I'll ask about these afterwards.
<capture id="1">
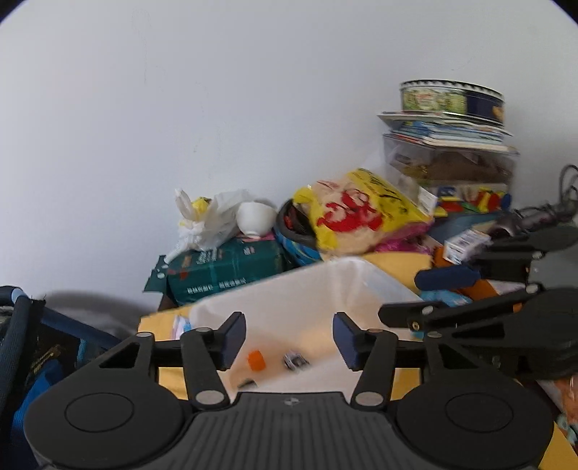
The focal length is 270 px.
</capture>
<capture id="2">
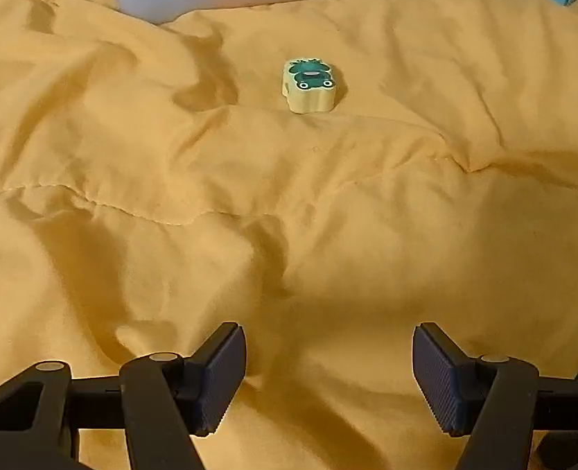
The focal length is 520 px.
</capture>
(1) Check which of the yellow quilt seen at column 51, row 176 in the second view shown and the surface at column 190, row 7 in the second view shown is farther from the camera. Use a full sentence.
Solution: Depth comparison of the yellow quilt seen at column 51, row 176 in the second view shown and the surface at column 190, row 7 in the second view shown: the farther is the surface at column 190, row 7 in the second view shown.
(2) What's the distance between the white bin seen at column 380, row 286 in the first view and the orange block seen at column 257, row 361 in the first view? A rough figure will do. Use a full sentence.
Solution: The real-world distance between the white bin seen at column 380, row 286 in the first view and the orange block seen at column 257, row 361 in the first view is approximately 224 mm.
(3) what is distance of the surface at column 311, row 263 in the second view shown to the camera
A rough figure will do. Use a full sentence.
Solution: Measured from the camera, the surface at column 311, row 263 in the second view shown is 209 mm away.
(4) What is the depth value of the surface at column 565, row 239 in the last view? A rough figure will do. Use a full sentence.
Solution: From where the picture was taken, the surface at column 565, row 239 in the last view is about 215 mm away.
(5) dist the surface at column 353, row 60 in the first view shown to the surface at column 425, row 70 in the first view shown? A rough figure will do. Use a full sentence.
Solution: distance from the surface at column 353, row 60 in the first view shown to the surface at column 425, row 70 in the first view shown is roughly 249 mm
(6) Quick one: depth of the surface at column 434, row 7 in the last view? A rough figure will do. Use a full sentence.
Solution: Along the camera's viewing axis, the surface at column 434, row 7 in the last view is 342 mm out.
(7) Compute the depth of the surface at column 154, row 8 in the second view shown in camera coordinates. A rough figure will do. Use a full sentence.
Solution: The surface at column 154, row 8 in the second view shown lies at roughly 313 mm from the camera.
